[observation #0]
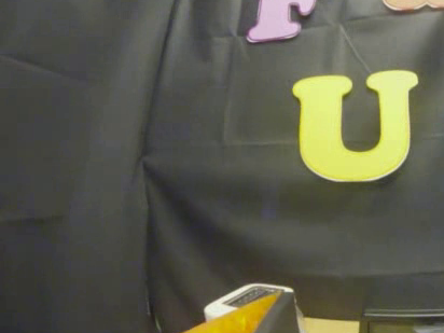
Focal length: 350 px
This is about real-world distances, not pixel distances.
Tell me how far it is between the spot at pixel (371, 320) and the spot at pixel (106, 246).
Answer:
72.5 centimeters.
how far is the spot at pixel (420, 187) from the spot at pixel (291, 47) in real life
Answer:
63.7 centimeters.
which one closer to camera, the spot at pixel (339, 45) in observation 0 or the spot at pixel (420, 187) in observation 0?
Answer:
The spot at pixel (420, 187) in observation 0.
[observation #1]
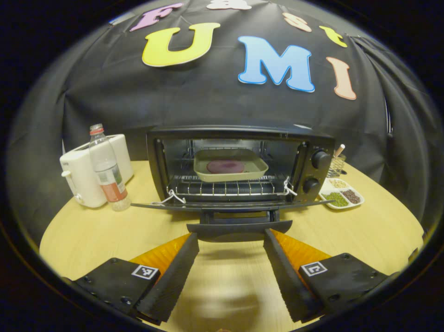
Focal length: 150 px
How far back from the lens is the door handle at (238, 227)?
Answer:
14.9 centimeters.
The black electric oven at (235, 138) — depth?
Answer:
22.4 centimeters.
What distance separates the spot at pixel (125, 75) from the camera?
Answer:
40.6 centimeters.
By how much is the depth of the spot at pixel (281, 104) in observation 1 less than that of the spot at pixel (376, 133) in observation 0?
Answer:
32.4 centimeters.
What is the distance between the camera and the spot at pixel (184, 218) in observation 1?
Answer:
30.1 centimeters.
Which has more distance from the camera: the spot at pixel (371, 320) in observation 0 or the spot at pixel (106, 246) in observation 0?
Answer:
The spot at pixel (106, 246) in observation 0.
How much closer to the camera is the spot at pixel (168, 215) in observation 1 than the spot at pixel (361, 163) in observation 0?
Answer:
52.9 centimeters.
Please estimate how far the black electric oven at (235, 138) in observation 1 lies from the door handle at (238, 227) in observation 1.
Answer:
14.6 centimeters.
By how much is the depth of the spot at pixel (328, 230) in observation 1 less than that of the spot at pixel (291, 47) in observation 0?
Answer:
79.1 centimeters.
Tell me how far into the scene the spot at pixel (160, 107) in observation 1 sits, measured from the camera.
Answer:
49.9 centimeters.
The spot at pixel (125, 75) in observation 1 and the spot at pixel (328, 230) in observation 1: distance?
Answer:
89.8 centimeters.
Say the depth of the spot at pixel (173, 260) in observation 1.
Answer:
8.6 centimeters.
